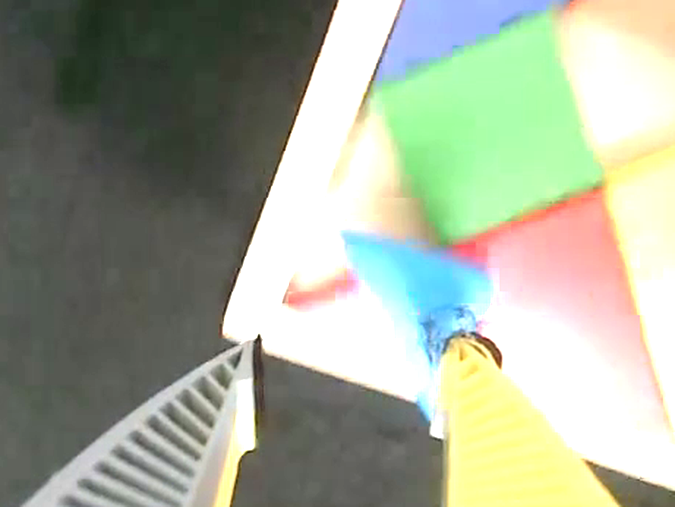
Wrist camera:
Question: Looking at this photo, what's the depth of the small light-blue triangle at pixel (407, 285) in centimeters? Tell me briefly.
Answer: Depth: 13.8 centimetres.

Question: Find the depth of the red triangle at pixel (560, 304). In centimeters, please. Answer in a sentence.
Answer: It's roughly 14.3 centimetres from the lens.

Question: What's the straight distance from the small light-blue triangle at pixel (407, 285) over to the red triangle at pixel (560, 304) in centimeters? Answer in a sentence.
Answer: I'd say 3.3 centimetres.

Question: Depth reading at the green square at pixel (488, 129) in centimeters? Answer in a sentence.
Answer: It's roughly 12.8 centimetres from the lens.

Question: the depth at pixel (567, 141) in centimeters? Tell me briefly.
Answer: 12.9 centimetres or so.

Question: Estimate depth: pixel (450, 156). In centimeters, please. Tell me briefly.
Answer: Looks like 13.0 centimetres.

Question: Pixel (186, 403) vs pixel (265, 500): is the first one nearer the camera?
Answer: Yes.

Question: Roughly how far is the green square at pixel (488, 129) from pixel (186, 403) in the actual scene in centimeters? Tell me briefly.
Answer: Around 7.4 centimetres, point to point.

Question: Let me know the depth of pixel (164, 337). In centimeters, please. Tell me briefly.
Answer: 14.8 centimetres.

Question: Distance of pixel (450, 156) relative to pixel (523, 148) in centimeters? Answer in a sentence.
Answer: I get 1.4 centimetres.

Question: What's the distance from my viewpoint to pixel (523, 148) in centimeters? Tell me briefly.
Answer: 13.0 centimetres, roughly.

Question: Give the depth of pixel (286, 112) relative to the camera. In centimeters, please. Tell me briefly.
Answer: Close to 12.9 centimetres.

